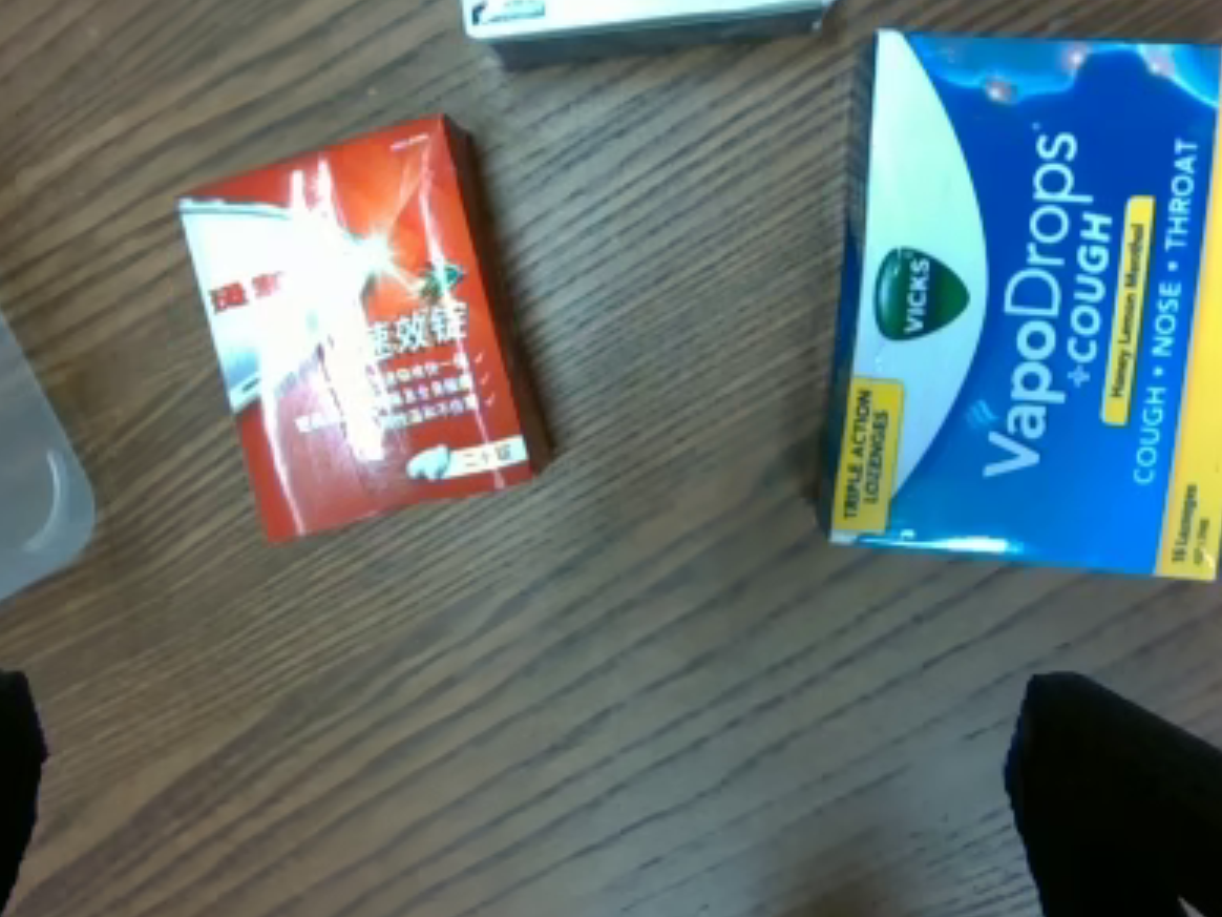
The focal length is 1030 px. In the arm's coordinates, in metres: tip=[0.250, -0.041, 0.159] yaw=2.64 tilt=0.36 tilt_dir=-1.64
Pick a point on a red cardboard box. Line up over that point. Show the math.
Red cardboard box: at (376, 389)
Where the gripper would land: (616, 426)
Gap right in the picture ≈ -0.055 m
Gap up in the picture ≈ 0.012 m
Picture right, in the arm's axes = (cos(yaw), sin(yaw)) = (cos(2.64), sin(2.64)) = (-0.877, 0.481)
Picture up, in the arm's axes = (-sin(yaw), cos(yaw)) = (-0.481, -0.877)
Move = gap right × picture right + gap up × picture up = -0.055 × (-0.877, 0.481) + 0.012 × (-0.481, -0.877) = (0.042, -0.037) m
New position = tip + move = (0.250, -0.041) + (0.042, -0.037) = (0.292, -0.078) m
Distance to move = √(0.042² + (-0.037)²) = 0.056 m
Already lined up (within 0.02 m)? 0.056 ≥ 0.02, so no
